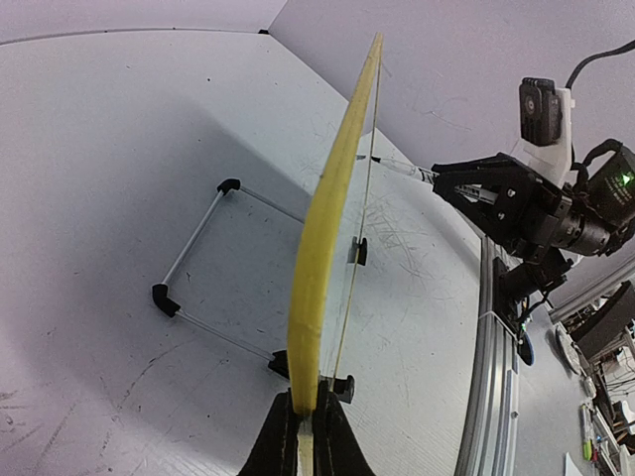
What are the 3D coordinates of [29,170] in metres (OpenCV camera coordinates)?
(-0.230, -0.051, 0.209)

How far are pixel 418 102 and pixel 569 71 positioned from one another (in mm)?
358

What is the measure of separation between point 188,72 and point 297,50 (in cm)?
43.4

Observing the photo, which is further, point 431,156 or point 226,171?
point 431,156

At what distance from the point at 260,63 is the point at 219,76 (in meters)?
0.148

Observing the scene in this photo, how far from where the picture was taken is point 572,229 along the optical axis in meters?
0.245

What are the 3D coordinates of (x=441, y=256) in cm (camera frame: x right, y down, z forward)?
(21.9, 4.1, 53.1)

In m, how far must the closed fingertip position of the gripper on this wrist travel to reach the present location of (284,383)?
0.164

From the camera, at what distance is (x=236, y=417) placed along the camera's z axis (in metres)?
0.206

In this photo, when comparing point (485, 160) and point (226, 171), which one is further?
point (226, 171)

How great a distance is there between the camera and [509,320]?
0.516 meters

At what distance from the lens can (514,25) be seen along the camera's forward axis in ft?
1.723

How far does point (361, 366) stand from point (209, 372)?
14.7 cm

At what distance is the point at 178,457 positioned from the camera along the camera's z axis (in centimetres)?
16.7

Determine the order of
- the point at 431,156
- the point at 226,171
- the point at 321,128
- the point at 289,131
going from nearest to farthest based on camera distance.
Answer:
the point at 226,171 → the point at 289,131 → the point at 321,128 → the point at 431,156

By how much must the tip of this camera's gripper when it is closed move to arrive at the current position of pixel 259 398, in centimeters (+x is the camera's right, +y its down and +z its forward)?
(-3.7, 7.0, 13.2)

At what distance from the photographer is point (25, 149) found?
21.5 cm

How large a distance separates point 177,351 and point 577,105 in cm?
81.8

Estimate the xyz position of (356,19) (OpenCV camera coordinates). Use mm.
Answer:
(110, -492, 671)

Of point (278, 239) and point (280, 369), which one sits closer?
point (280, 369)

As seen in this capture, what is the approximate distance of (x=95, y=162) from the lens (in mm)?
256

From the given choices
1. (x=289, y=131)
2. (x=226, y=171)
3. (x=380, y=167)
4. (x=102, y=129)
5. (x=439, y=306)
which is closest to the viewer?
(x=102, y=129)

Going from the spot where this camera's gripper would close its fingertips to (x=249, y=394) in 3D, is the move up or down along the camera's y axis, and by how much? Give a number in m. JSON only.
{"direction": "down", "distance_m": 0.066}

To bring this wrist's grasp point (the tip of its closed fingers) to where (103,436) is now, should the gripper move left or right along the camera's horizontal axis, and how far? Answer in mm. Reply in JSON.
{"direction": "left", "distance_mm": 122}

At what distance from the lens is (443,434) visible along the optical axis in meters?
0.299

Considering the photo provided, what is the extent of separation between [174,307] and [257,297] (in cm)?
7.6

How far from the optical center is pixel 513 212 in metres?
0.242
